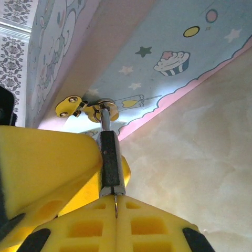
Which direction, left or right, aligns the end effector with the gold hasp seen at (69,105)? Left
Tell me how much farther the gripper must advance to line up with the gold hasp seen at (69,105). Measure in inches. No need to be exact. Approximately 1 inch
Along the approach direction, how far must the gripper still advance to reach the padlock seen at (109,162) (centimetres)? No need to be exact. Approximately 1 centimetre
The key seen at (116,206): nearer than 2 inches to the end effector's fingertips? Yes
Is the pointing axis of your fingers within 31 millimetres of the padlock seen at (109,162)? Yes
